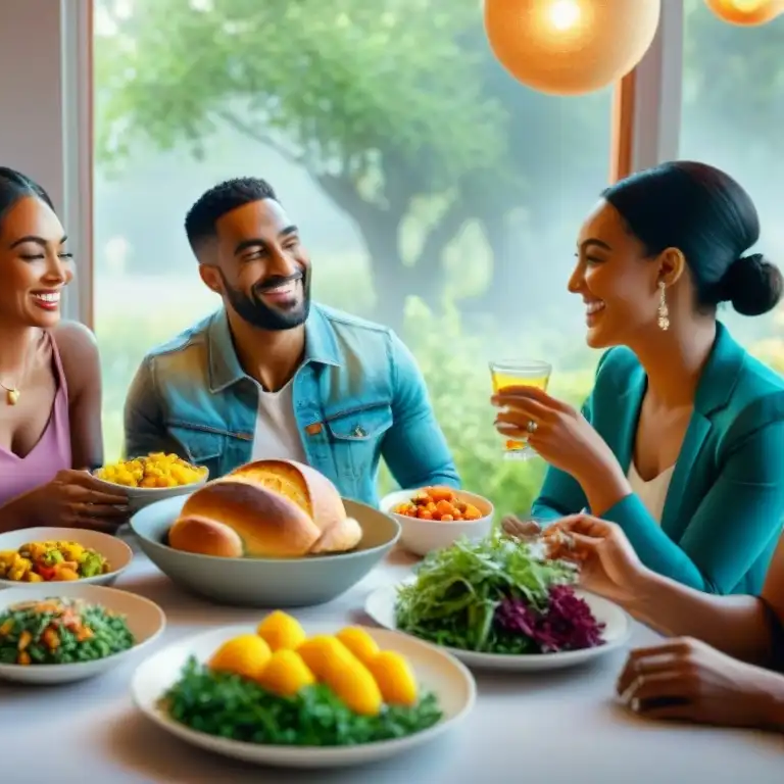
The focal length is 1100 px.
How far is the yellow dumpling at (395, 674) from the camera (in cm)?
116.8
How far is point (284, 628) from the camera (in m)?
1.228
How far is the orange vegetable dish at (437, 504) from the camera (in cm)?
185.7
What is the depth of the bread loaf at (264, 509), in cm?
153.4
